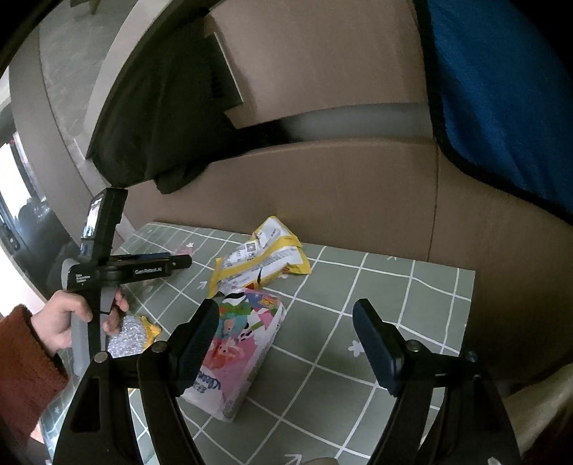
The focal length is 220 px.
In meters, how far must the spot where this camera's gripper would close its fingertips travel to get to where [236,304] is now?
0.07

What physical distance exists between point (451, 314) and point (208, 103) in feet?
0.92

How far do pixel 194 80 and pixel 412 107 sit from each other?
0.598 feet

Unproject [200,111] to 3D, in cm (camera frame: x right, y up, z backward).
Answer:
(-8.2, 12.6, -17.4)

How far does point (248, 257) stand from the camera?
229mm

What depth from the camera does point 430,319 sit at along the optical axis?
139 millimetres

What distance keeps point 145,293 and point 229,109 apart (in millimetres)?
266

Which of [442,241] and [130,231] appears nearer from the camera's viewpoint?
[442,241]

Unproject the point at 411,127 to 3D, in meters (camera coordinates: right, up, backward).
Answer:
(0.086, 0.078, -0.117)

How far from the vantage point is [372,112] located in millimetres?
126

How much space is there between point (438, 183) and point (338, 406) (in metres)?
0.17

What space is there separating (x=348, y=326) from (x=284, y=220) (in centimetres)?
13.4

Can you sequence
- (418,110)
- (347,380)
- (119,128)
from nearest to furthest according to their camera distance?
(418,110)
(347,380)
(119,128)

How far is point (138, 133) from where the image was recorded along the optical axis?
24.9 cm

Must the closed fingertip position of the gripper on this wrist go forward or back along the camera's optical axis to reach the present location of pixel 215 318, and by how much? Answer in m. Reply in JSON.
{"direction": "back", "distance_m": 0.025}

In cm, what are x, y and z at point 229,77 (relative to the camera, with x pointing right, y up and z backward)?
(-4.8, 14.2, -14.6)

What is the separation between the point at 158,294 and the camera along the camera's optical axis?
257 mm

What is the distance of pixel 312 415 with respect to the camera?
0.12 meters

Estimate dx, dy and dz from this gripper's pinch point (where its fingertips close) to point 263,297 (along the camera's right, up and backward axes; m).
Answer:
(-0.020, -0.011, -0.053)

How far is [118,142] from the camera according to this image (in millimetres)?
304

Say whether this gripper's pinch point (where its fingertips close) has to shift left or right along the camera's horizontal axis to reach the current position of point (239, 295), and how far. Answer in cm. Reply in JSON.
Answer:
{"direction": "left", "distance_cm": 4.2}

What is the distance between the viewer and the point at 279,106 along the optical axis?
0.15 m

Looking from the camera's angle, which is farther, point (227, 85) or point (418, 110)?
point (227, 85)

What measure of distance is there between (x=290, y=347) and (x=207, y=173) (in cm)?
22.2

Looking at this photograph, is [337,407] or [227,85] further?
[227,85]

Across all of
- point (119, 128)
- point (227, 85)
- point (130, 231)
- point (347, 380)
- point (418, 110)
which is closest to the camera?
point (418, 110)

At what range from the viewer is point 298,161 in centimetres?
18.3
